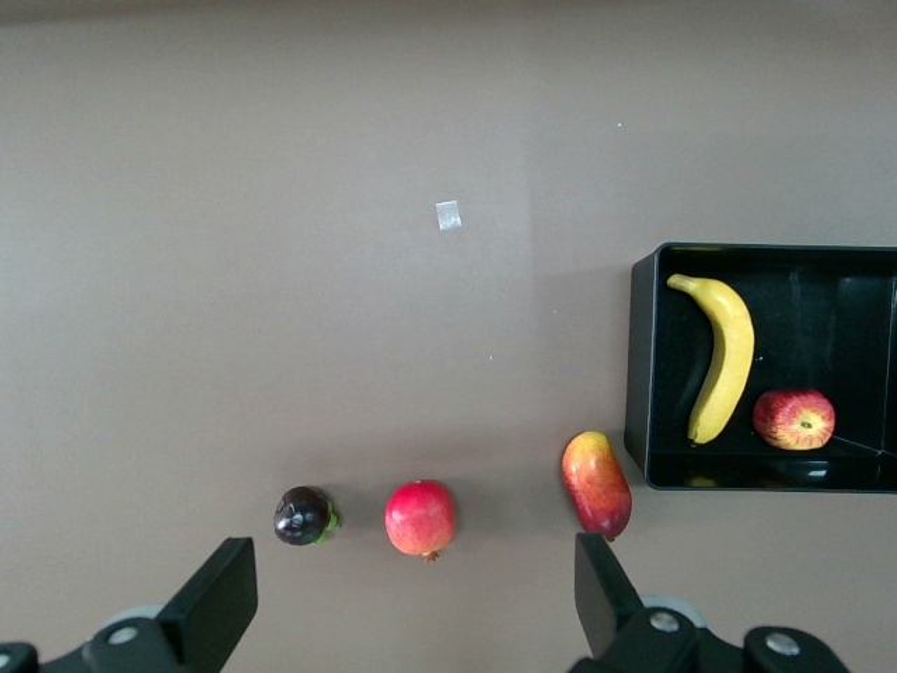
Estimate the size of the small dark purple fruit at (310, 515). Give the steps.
Real span ≈ 6.7 cm
Edges: (274, 515), (335, 515)
Span in the image = 335 − 274 = 61 px
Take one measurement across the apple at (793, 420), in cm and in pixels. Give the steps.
Real span ≈ 6.3 cm
Edges: (793, 389), (793, 449)
Span in the image = 449 − 389 = 60 px
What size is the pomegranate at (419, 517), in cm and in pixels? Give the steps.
Real span ≈ 7.5 cm
Edges: (419, 481), (419, 554)
Span in the image = 554 − 481 = 73 px
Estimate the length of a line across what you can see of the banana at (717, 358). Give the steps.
Real span ≈ 15.8 cm
Edges: (706, 278), (726, 422)
Span in the image = √((726 − 706)² + (422 − 278)²) = 145 px
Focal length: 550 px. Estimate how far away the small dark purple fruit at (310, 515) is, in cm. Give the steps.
Distance from the camera = focal length × real span ÷ span in the image = 550 × 6.7 ÷ 61 = 60.4 cm
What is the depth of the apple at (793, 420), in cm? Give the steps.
Distance from the camera = focal length × real span ÷ span in the image = 550 × 6.3 ÷ 60 = 57.8 cm
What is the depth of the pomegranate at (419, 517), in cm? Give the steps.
Distance from the camera = focal length × real span ÷ span in the image = 550 × 7.5 ÷ 73 = 56.5 cm
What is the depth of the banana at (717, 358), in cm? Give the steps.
Distance from the camera = focal length × real span ÷ span in the image = 550 × 15.8 ÷ 145 = 59.9 cm
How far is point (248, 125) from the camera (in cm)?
60.3
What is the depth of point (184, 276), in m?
0.616
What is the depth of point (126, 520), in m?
0.638
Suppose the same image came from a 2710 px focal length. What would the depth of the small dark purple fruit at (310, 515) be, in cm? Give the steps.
Distance from the camera = focal length × real span ÷ span in the image = 2710 × 6.7 ÷ 61 = 297.7 cm
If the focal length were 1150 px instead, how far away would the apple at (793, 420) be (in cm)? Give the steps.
Distance from the camera = focal length × real span ÷ span in the image = 1150 × 6.3 ÷ 60 = 120.8 cm
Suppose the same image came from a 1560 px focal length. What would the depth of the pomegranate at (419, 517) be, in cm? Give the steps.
Distance from the camera = focal length × real span ÷ span in the image = 1560 × 7.5 ÷ 73 = 160.3 cm
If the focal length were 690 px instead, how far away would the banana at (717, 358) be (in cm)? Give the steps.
Distance from the camera = focal length × real span ÷ span in the image = 690 × 15.8 ÷ 145 = 75.2 cm
